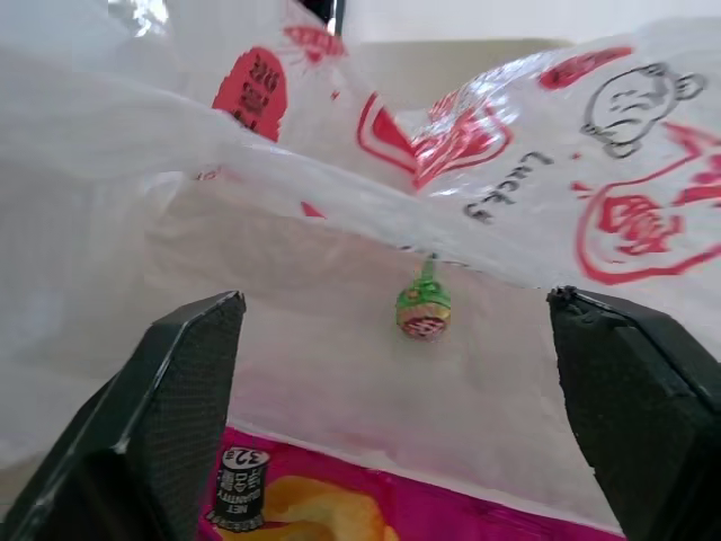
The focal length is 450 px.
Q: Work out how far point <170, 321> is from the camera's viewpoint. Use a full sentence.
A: Measured from the camera, point <170, 321> is 7.8 cm away.
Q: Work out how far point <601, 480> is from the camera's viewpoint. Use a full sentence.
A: Measured from the camera, point <601, 480> is 7.8 cm away.
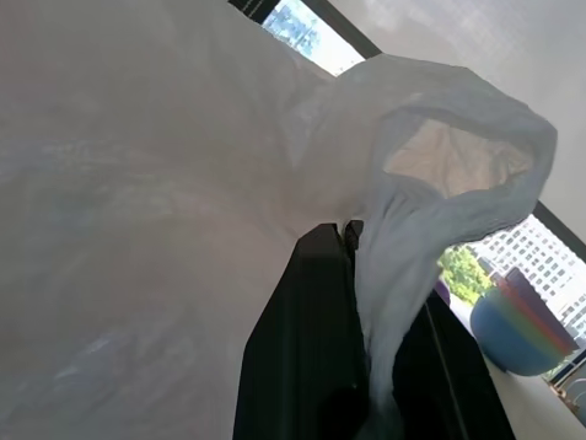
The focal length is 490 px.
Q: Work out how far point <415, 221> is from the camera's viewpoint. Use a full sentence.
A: Measured from the camera, point <415, 221> is 7.2 cm away.
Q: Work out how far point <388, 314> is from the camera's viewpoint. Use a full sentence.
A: Measured from the camera, point <388, 314> is 6.8 cm away.
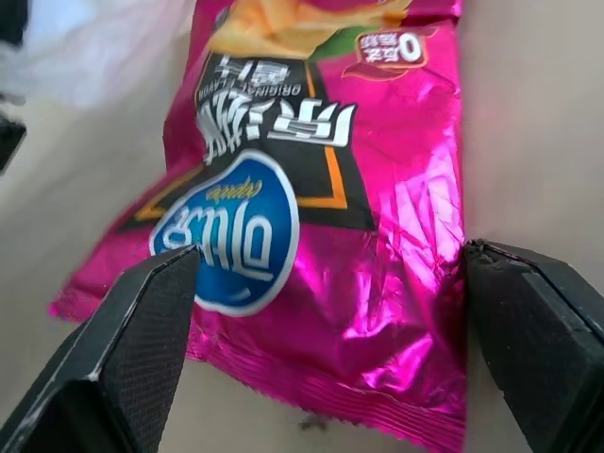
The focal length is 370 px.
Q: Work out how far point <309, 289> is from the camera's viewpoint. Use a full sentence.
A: Measured from the camera, point <309, 289> is 9.1 cm away.
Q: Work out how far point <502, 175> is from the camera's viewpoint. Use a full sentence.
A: Measured from the camera, point <502, 175> is 10.6 cm away.
